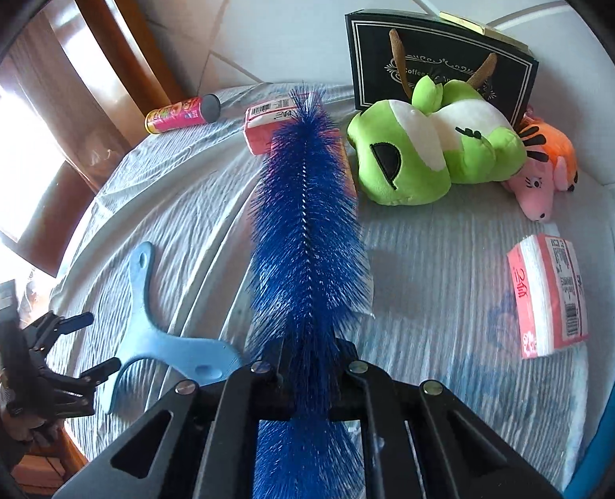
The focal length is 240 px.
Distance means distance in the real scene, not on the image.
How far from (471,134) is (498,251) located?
0.138 metres

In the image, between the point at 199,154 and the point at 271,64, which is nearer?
the point at 199,154

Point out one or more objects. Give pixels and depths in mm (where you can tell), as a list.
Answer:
- pink-orange plush [544, 169]
- green plush [426, 157]: 193 mm
- boomerang [149, 327]: 244 mm
- long dark blue bottle brush [307, 228]
- black paper bag [438, 62]

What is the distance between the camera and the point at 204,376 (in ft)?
0.666

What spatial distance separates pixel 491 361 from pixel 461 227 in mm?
150

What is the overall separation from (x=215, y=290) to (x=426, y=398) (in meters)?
0.239

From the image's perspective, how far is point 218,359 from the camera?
20.9 centimetres

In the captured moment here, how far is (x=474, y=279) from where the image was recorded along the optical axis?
0.677 ft

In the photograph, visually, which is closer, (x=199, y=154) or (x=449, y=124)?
(x=449, y=124)

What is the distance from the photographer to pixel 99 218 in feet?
1.314

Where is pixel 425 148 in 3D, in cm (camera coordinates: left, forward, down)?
(-10.8, 19.2, -9.4)

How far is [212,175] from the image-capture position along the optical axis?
0.353 meters

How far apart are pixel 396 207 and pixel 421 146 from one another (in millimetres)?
86

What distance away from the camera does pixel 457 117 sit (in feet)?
0.637

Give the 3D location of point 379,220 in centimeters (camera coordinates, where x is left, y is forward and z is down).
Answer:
(-7.9, 25.9, -3.2)

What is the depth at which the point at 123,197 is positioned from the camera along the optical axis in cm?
40.0

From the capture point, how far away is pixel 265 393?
71 mm

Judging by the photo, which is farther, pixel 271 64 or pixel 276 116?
pixel 271 64
